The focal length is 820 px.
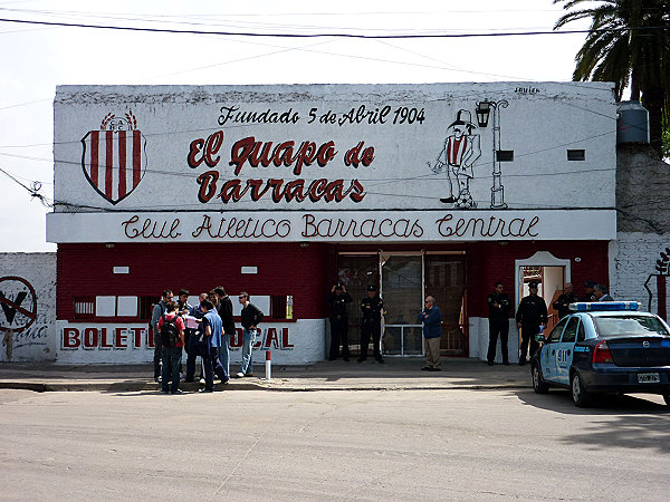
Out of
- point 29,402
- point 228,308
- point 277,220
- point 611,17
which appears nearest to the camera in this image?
point 29,402

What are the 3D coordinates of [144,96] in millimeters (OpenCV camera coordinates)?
(-4921, -3998, 21297)

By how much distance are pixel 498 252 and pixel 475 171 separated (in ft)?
7.13

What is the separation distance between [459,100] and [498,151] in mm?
1633

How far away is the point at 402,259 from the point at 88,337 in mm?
8518

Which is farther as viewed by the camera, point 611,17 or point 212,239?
point 611,17

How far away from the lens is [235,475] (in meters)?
8.14

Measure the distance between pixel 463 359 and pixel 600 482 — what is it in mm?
13972

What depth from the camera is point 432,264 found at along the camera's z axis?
73.5 feet

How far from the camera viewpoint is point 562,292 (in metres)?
21.2

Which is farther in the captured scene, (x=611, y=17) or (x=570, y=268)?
(x=611, y=17)

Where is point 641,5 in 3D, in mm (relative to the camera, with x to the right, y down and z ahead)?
(9609, -7719, 25828)

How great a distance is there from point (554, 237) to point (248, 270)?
7.77m

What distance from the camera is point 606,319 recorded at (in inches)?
532

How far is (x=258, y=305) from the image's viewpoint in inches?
830

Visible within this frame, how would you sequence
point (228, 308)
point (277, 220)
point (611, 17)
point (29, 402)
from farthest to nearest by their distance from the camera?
point (611, 17), point (277, 220), point (228, 308), point (29, 402)

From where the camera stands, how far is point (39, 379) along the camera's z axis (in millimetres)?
18062

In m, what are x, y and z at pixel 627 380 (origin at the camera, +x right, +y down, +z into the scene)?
(4.42, 1.97, 12.46)

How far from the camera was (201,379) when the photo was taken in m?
17.1

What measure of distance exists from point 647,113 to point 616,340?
1093 centimetres

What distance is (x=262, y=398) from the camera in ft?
49.6

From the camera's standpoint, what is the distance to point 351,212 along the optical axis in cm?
2077
